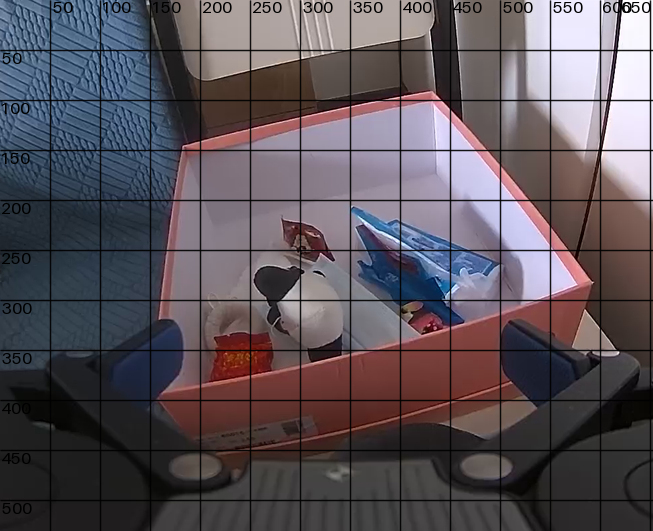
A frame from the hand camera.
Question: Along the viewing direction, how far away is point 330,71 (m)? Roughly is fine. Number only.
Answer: 1.45

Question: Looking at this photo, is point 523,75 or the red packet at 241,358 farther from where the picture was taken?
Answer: point 523,75

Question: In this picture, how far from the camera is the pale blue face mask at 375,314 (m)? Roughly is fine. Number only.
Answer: 0.43

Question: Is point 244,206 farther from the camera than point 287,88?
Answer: No

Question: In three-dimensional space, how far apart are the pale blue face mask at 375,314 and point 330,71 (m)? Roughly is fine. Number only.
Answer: 1.20

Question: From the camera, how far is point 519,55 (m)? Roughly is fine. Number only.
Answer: 0.62

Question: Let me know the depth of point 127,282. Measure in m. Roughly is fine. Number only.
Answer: 0.57

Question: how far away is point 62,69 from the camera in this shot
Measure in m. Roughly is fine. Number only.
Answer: 0.50

